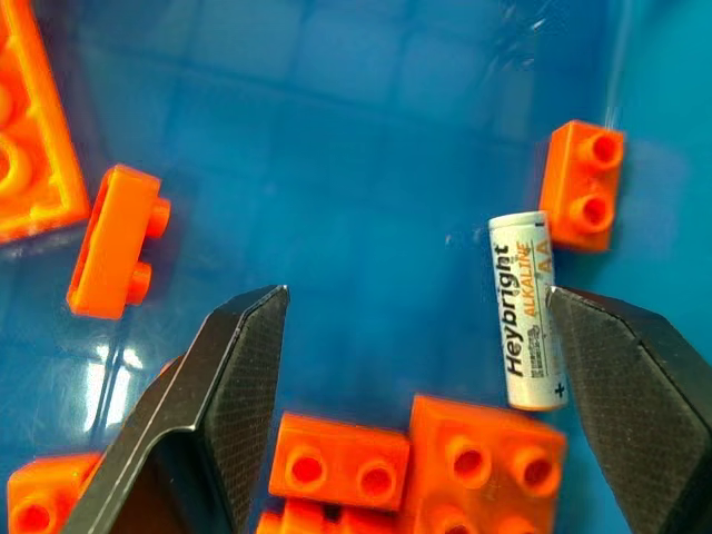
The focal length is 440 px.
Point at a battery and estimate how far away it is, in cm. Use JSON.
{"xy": [528, 310], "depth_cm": 11.8}
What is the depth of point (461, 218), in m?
0.131
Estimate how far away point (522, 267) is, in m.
0.119
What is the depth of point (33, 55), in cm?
11.4
